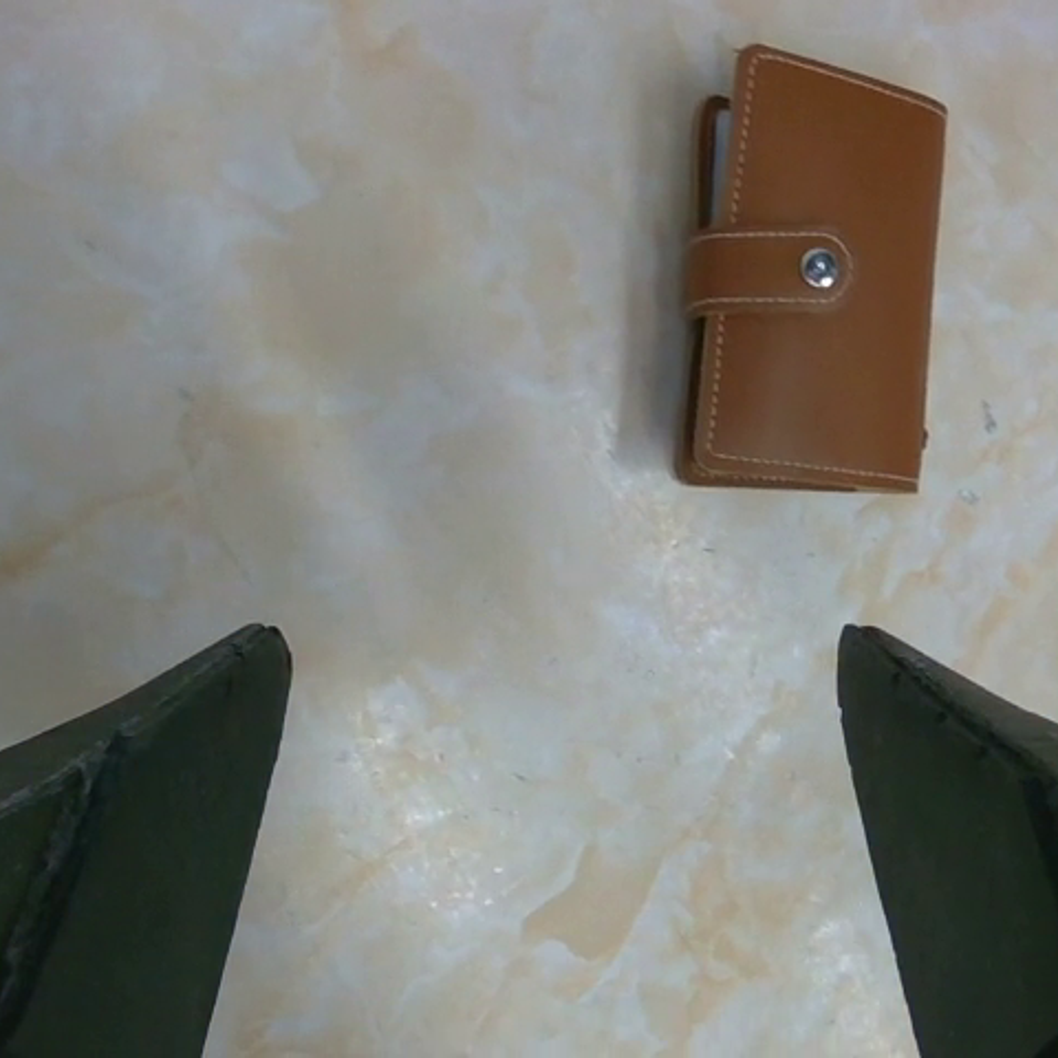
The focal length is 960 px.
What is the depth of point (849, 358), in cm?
24.5
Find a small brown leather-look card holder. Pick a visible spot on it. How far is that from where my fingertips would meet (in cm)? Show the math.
Where the fingertips would meet: at (559, 653), depth: about 14.9 cm
Small brown leather-look card holder: at (821, 142), depth: about 23.7 cm
Ahead = object depth - fingertip depth = 23.7 - 14.9 = 8.8 cm
Right of the fingertips: about 6.5 cm
Down from the fingertips: about -11.6 cm
Total distance = sqrt(ahead^2 + right^2 + down^2) = sqrt(8.8^2 + 6.5^2 + (-11.6)^2) = 15.9 cm
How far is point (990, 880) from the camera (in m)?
0.096
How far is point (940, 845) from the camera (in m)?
0.109
